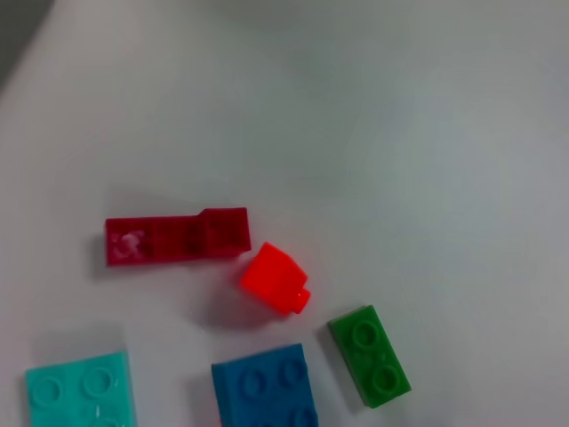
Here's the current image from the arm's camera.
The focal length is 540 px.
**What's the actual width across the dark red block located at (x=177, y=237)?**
Roughly 16 mm.

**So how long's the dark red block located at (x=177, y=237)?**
My estimate is 48 mm.

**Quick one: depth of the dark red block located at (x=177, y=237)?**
Estimated at 188 mm.

